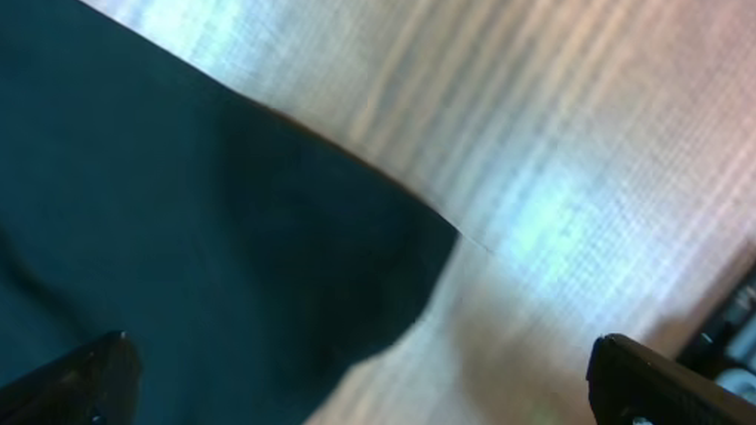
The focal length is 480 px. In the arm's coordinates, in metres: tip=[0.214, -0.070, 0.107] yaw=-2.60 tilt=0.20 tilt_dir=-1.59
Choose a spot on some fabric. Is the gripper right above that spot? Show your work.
Fabric: at (119, 202)
Where the gripper would land: (335, 193)
Offset right in the image ≈ -0.091 m
Offset up in the image ≈ -0.002 m
Image right, in the arm's axes = (cos(yaw), sin(yaw)) = (cos(-2.60), sin(-2.60)) = (-0.857, -0.516)
Image up, in the arm's axes = (-sin(yaw), cos(yaw)) = (0.516, -0.857)
Move = offset right * image right + offset up * image up = -0.091 * (-0.857, -0.516) + (-0.002) * (0.516, -0.857) = (0.077, 0.049) m
Target = tip + move = (0.214, -0.070) + (0.077, 0.049) = (0.291, -0.021) m
Length of the move = sqrt(0.077^2 + 0.049^2) = 0.091 m
Lined up (within 0.02 m)? 0.091 >= 0.02, so no
